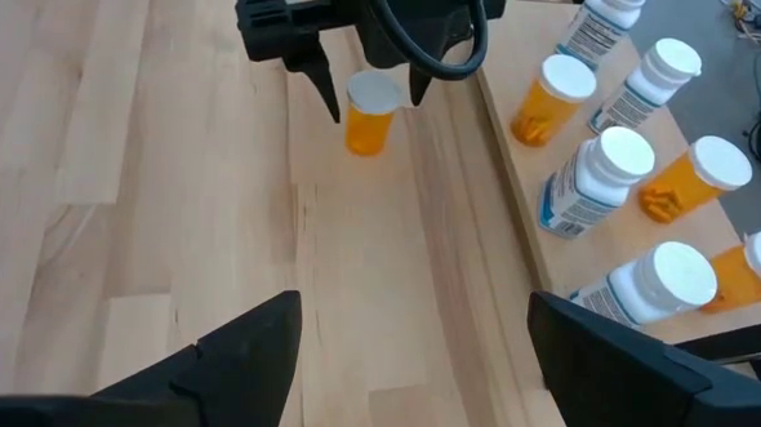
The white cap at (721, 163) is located 12.6in from the end effector's fingertips.
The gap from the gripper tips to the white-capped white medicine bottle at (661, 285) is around 7.5in.
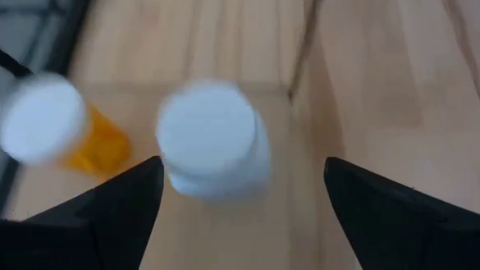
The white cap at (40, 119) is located 4.3in from the end effector's fingertips.
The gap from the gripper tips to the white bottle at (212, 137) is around 0.9in.
